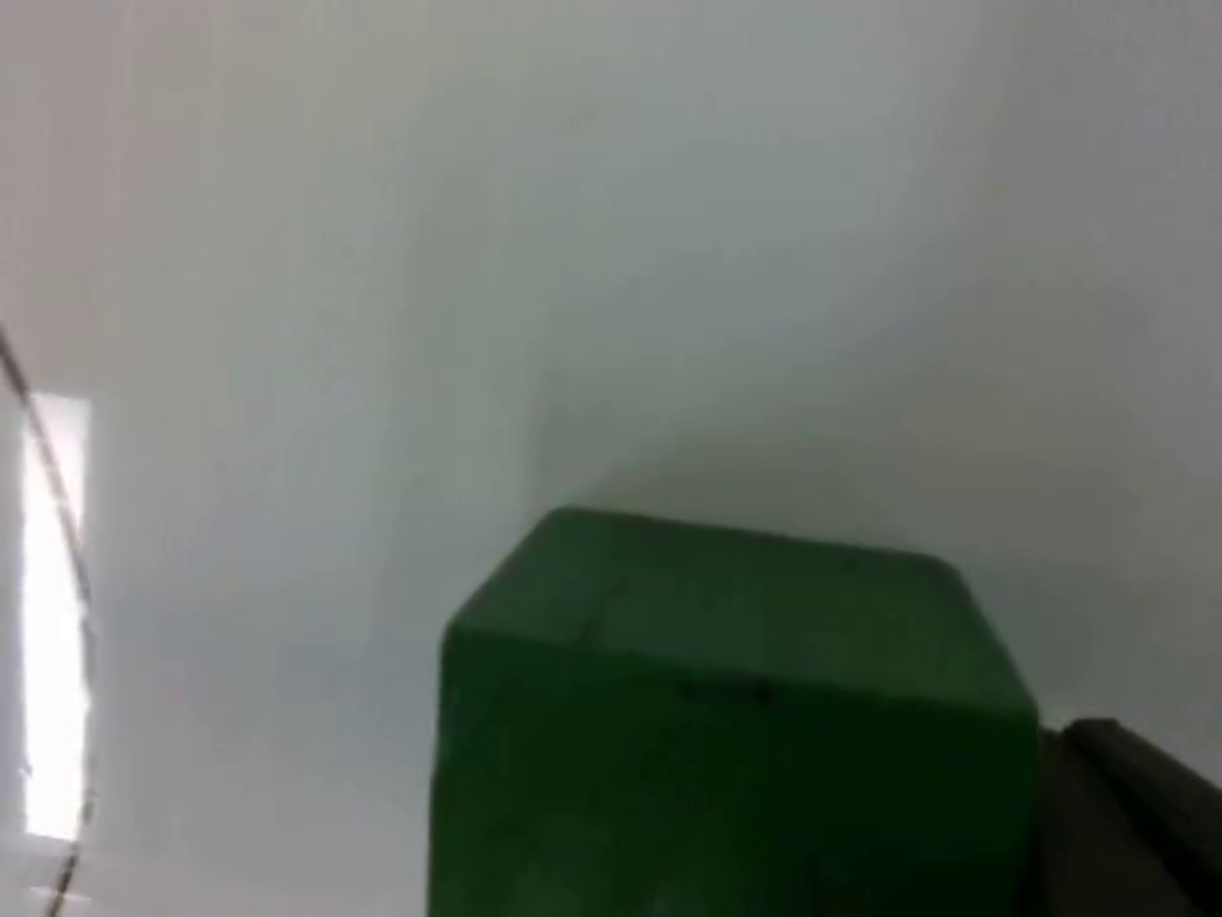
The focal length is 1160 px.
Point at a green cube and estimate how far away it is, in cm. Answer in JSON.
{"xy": [701, 721], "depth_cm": 10.0}
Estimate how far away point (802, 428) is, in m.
0.149
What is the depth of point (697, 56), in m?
0.143
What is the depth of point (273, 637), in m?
0.167
